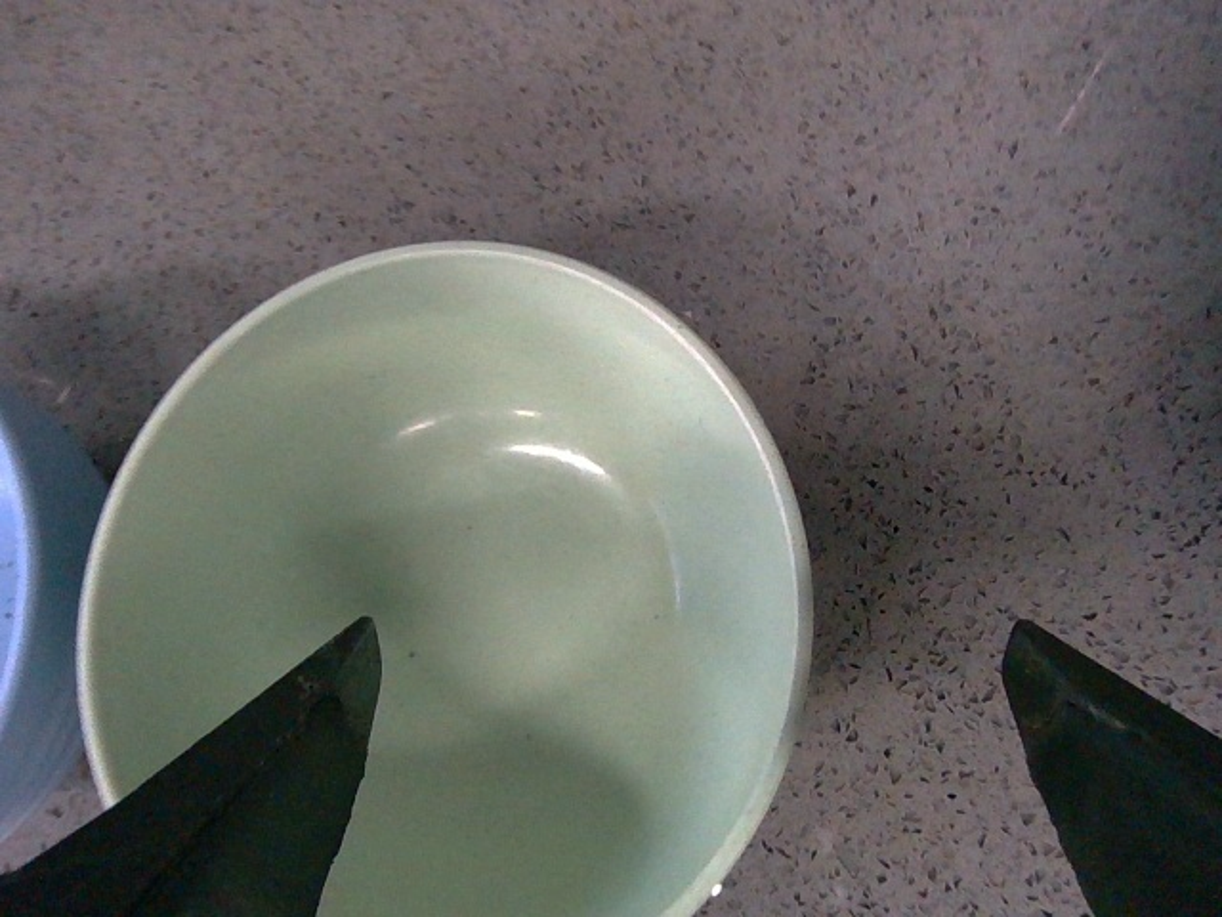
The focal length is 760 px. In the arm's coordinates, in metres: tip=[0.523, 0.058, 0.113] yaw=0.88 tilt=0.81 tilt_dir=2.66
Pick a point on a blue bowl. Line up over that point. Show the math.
Blue bowl: pixel (52, 491)
Where the gripper would land: (711, 653)
Offset right in the picture ≈ -0.130 m
Offset up in the picture ≈ 0.030 m
Picture right, in the arm's axes = (cos(yaw), sin(yaw)) = (cos(0.88), sin(0.88)) = (0.637, 0.771)
Picture up, in the arm's axes = (-sin(yaw), cos(yaw)) = (-0.771, 0.637)
Move = offset right · picture right + offset up · picture up = -0.130 · (0.637, 0.771) + 0.030 · (-0.771, 0.637) = (-0.106, -0.081) m
Goal = tip + move = (0.523, 0.058) + (-0.106, -0.081) = (0.417, -0.023) m
Distance to move = √((-0.106)² + (-0.081)²) = 0.133 m
Lined up to begin with (within 0.02 m)? 0.133 ≥ 0.02, so no
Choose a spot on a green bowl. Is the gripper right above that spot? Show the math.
Green bowl: pixel (464, 444)
Where the gripper would land: (711, 653)
Offset right in the picture ≈ -0.056 m
Offset up in the picture ≈ 0.047 m
Picture right, in the arm's axes = (cos(yaw), sin(yaw)) = (cos(0.88), sin(0.88)) = (0.637, 0.771)
Picture up, in the arm's axes = (-sin(yaw), cos(yaw)) = (-0.771, 0.637)
Move = offset right · picture right + offset up · picture up = -0.056 · (0.637, 0.771) + 0.047 · (-0.771, 0.637) = (-0.072, -0.013) m
Goal = tip + move = (0.523, 0.058) + (-0.072, -0.013) = (0.451, 0.045) m
Distance to move = √((-0.072)² + (-0.013)²) = 0.073 m
Lined up (within 0.02 m)? 0.073 ≥ 0.02, so no
